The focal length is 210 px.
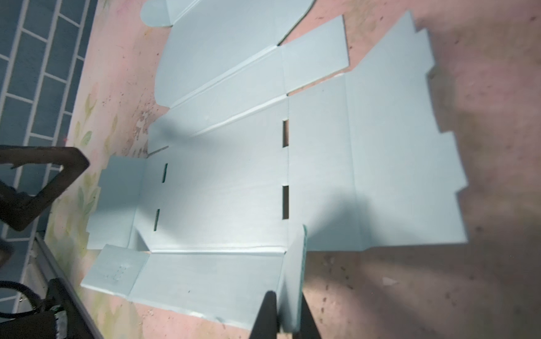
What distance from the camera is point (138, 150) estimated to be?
278 mm

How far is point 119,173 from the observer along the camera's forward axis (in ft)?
0.796

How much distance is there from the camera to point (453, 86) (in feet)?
0.326

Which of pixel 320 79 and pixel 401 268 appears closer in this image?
pixel 401 268

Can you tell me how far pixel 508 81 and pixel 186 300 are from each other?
0.210 m

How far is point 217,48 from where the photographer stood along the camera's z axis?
0.695 ft

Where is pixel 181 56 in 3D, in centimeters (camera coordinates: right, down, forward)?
(-10.0, -11.9, 25.1)

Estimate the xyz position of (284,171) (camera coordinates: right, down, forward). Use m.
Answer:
(0.010, 0.002, 0.137)

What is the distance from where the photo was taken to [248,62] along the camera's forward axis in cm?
18.2

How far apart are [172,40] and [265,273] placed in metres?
0.275

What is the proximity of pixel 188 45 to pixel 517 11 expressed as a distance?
0.258 metres

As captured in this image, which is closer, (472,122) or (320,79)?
(472,122)

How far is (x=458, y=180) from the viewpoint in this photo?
78 mm

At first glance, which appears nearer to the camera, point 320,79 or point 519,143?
point 519,143

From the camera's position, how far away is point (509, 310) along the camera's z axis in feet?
0.247

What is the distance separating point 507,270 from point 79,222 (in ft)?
1.647

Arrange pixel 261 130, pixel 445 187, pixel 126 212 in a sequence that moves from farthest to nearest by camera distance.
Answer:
pixel 126 212
pixel 261 130
pixel 445 187

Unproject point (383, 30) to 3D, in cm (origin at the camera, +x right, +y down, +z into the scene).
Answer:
(6.7, -7.6, 12.4)

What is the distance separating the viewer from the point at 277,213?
13.2 centimetres

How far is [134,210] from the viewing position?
0.236m

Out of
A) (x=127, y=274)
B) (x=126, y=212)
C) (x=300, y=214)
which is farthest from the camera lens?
(x=126, y=212)

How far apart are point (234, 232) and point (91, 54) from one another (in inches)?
21.03
